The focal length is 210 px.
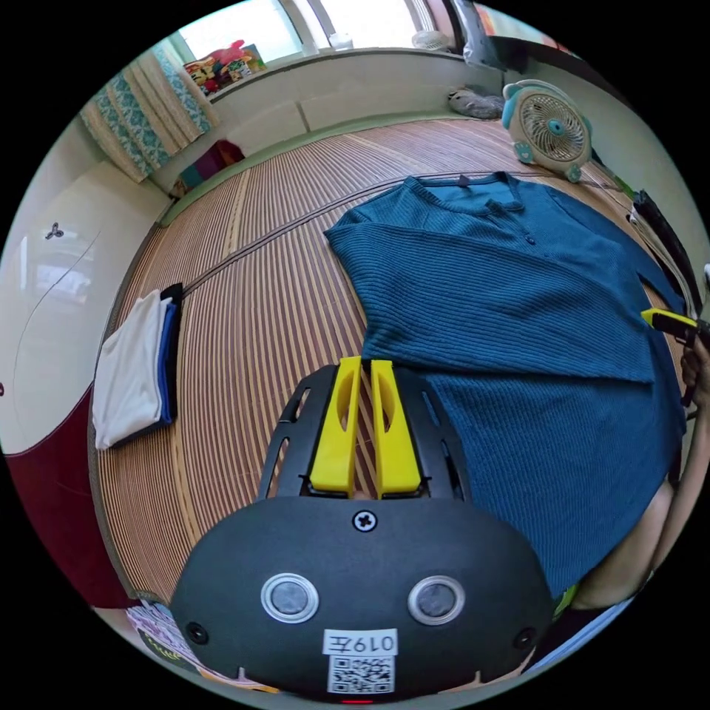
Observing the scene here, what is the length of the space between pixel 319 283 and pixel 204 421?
0.270 metres

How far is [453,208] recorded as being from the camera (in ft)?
0.901

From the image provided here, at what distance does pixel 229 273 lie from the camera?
1.176 feet

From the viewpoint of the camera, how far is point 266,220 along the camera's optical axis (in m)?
0.398

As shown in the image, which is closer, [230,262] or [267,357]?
[267,357]

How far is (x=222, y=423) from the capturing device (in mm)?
248

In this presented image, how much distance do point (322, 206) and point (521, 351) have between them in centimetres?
43.7

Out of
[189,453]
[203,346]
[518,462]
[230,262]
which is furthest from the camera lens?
[230,262]

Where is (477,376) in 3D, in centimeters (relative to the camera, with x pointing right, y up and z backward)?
(12.3, -1.5, -19.6)

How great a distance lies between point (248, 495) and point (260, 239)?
0.459 m

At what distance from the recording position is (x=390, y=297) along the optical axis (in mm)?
214

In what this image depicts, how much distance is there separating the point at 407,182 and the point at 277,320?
0.349 meters

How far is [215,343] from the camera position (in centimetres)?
29.9

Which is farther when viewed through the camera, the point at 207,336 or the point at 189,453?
the point at 207,336

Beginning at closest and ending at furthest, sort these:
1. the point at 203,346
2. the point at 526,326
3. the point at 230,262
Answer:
1. the point at 526,326
2. the point at 203,346
3. the point at 230,262

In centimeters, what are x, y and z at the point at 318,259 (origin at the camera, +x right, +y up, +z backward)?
(-6.3, 15.9, -30.3)

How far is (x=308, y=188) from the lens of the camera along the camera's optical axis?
16.34 inches

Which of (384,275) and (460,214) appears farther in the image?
(460,214)

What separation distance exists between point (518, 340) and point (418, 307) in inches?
4.88

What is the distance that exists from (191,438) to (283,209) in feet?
1.659

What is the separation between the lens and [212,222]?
48.2cm

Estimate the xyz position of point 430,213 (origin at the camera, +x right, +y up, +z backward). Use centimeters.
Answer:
(11.8, 24.3, -28.1)

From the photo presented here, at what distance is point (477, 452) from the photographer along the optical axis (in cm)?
17.2
